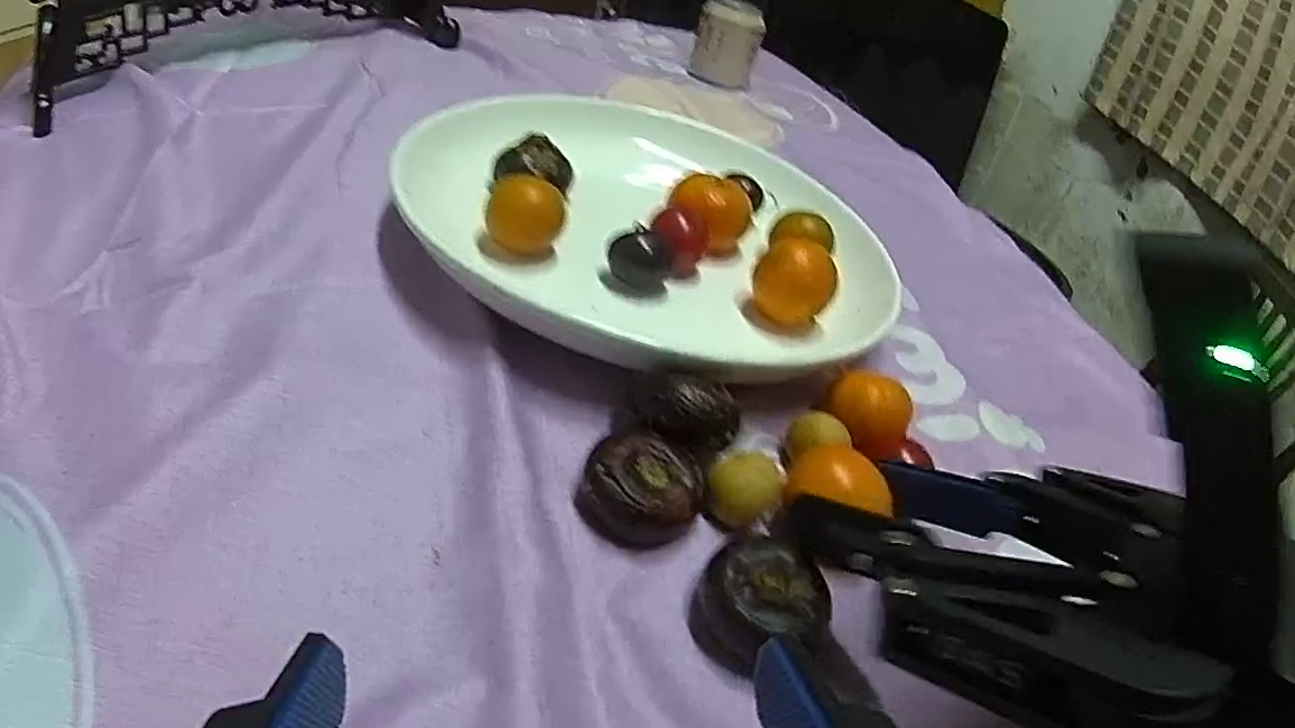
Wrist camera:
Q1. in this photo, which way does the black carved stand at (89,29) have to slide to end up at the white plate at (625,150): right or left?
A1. right

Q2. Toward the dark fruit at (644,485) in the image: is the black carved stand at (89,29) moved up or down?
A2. down

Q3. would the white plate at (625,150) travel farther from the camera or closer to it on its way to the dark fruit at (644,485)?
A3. closer

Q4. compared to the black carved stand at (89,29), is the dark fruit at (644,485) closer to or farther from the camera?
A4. closer

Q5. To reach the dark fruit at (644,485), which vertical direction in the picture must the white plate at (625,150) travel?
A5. down

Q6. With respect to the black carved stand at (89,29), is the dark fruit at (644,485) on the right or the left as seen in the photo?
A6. right

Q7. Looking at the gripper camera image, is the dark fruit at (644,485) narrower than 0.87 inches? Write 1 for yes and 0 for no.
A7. 0

